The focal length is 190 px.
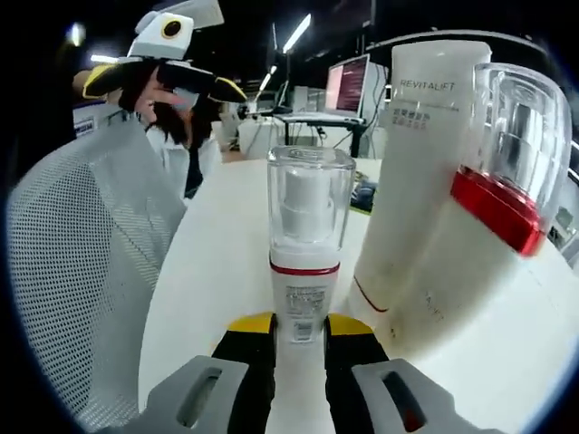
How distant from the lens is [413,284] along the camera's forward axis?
0.063 metres

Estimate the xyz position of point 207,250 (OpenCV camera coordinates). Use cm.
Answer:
(-9.1, 3.6, 19.7)

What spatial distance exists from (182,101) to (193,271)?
213mm

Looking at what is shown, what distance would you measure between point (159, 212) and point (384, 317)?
0.940ft

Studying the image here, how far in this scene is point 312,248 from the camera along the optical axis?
0.232ft

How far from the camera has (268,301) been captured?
0.477 feet

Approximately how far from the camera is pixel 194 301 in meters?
0.139

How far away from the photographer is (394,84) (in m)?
0.070

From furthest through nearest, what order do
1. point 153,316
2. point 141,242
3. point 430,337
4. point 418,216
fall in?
1. point 141,242
2. point 153,316
3. point 418,216
4. point 430,337

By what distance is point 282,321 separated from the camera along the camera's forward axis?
90mm

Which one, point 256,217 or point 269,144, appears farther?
point 269,144

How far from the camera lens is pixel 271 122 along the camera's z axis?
5.445ft

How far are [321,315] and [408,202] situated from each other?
0.235 ft

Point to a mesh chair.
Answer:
(81, 271)

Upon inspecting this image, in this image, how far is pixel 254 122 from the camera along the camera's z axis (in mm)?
1677

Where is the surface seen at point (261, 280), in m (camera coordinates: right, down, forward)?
(-0.026, 0.057, 0.165)

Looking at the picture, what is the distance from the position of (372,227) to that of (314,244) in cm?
5.3

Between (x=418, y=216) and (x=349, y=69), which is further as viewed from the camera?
(x=349, y=69)
